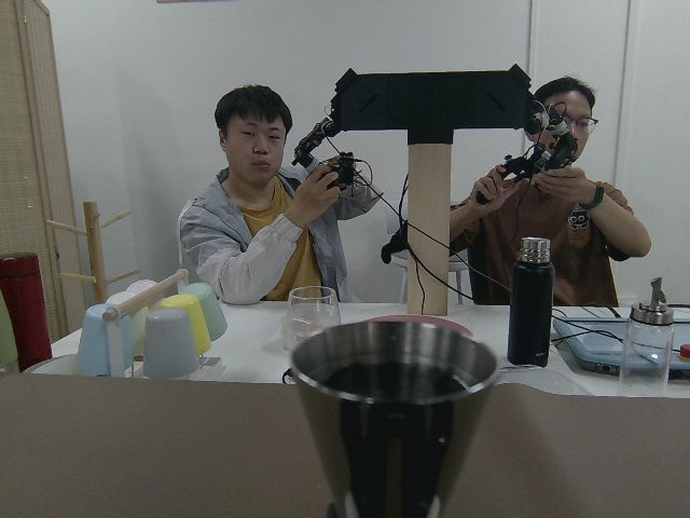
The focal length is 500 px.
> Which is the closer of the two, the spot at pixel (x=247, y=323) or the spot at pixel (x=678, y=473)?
the spot at pixel (x=678, y=473)
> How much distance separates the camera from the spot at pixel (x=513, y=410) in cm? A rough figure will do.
53 cm
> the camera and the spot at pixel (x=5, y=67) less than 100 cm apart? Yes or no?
no
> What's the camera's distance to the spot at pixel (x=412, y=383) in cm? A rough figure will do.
17 cm
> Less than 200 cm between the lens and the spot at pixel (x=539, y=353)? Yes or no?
yes
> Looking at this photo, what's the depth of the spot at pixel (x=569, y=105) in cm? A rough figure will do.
143 cm
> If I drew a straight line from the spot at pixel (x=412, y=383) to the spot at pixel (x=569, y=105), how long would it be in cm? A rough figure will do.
149 cm
